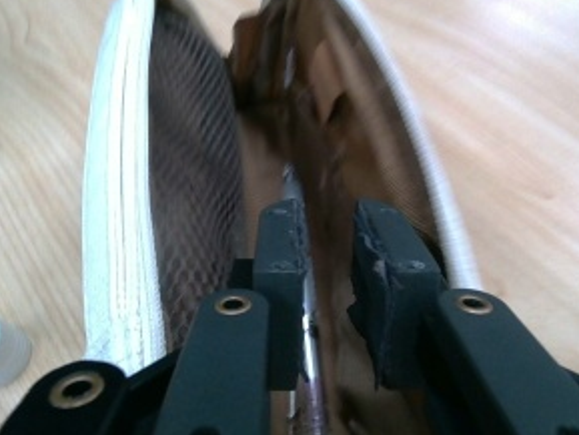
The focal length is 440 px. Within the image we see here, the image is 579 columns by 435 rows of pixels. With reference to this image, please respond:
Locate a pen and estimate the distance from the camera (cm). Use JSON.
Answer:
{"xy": [293, 185], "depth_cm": 23.0}

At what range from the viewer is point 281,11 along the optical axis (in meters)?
0.193

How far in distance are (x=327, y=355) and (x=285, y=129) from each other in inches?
4.87

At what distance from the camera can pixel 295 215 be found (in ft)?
0.311

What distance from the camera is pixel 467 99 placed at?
0.864 ft

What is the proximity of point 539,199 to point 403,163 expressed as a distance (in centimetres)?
15.5

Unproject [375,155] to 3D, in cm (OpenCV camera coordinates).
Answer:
(2.5, -1.8, 12.7)

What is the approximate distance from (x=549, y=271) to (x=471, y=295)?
0.160 metres

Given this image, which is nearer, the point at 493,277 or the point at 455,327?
the point at 455,327

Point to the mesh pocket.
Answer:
(199, 171)

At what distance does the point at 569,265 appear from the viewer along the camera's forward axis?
0.205m

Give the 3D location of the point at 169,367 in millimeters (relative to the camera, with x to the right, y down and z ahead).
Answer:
(-18, 22, 65)

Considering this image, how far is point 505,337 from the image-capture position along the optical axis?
6.3cm

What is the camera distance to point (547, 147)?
242 mm

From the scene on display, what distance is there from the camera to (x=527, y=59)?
0.921 ft

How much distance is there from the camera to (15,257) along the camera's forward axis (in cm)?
21.8

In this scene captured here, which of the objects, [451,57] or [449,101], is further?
[451,57]

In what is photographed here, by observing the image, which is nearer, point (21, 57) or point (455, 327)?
point (455, 327)
